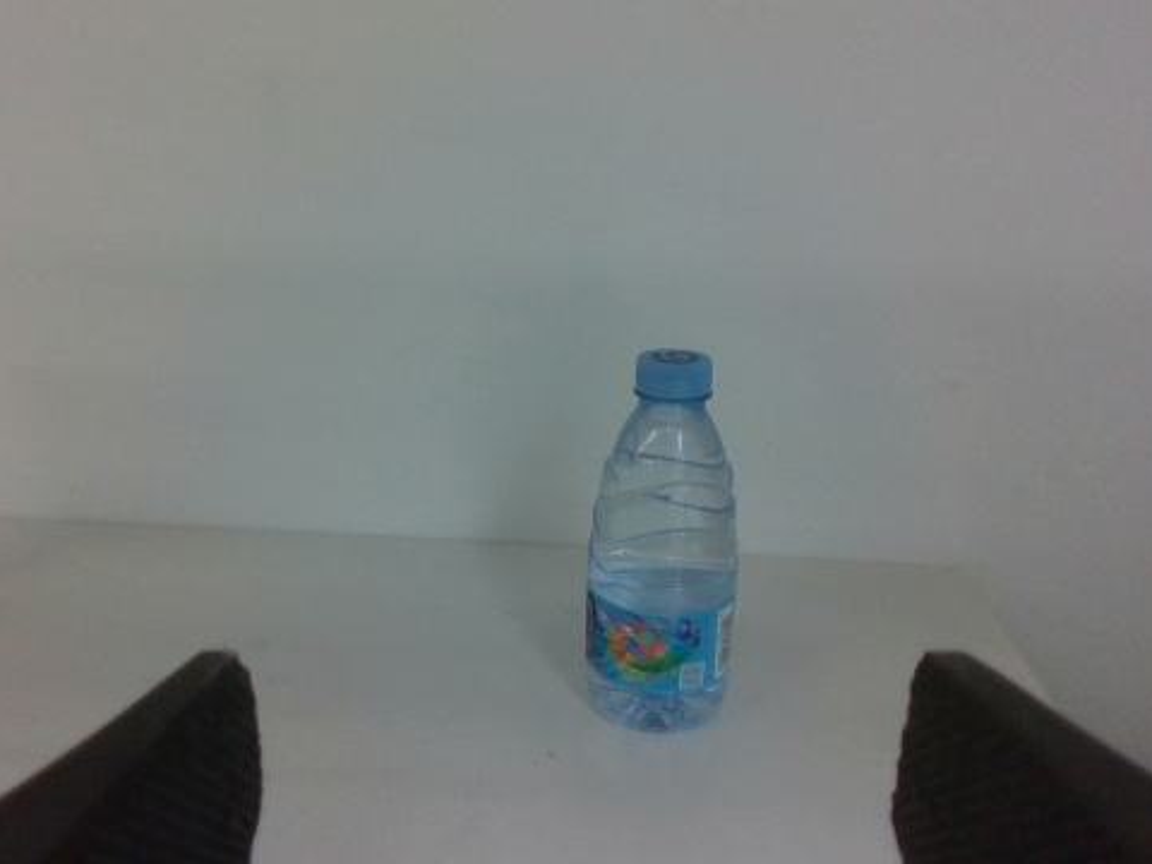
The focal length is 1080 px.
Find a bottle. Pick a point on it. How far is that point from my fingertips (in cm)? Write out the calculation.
Where the fingertips would meet: at (590, 723), depth ≈ 11.9 cm
Bottle: at (666, 536), depth ≈ 45.7 cm
Forward = object depth − fingertip depth = 45.7 − 11.9 = 33.8 cm
Right of the fingertips ≈ 5.1 cm
Down from the fingertips ≈ 1.2 cm
Total distance = √(forward² + right² + down²) = √(33.8² + 5.1² + 1.2²) = 34.2 cm
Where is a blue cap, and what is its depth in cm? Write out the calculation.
Pixel: (670, 368)
Edge pixels: (637, 374), (711, 374)
Apparent size = 711 − 637 = 74 px
Actual size ≈ 3.0 cm
Distance = focal length × actual size ÷ apparent size = 1080 × 3.0 ÷ 74 = 43.8 cm
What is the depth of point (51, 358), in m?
0.669
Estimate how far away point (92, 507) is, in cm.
70.0
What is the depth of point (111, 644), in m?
0.547
